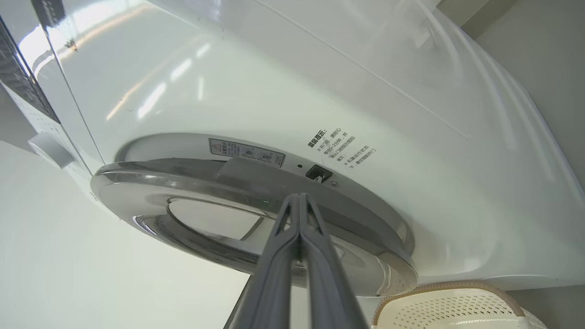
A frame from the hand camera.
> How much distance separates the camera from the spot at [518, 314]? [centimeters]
31.7 centimeters.
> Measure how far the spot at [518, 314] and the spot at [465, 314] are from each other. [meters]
0.073 meters.
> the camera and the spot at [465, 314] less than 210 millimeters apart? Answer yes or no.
No.
